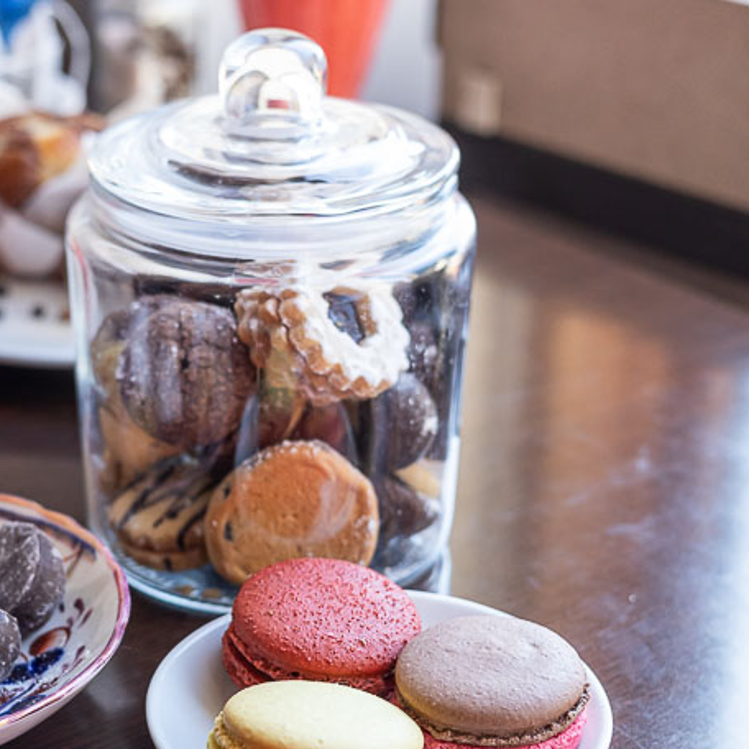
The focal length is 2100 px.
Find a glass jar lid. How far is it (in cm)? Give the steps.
Position in the image: (273, 147)
Edges: (96, 147), (457, 150)
Size in pixels = √((457 - 96)² + (150 - 147)²) = 361 px
Real size ≈ 9.6 cm
Distance from the camera = focal length · real size / size in pixels = 2100 · 9.6 / 361 = 55.8 cm
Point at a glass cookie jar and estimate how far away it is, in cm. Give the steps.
Position in the image: (268, 330)
Edges: (224, 606), (283, 35)
Size in pixels = √((283 - 224)² + (606 - 35)²) = 574 px
Real size ≈ 15.3 cm
Distance from the camera = focal length · real size / size in pixels = 2100 · 15.3 / 574 = 56.0 cm
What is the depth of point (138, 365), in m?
0.565
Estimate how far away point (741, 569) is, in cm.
59.2
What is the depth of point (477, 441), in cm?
67.0
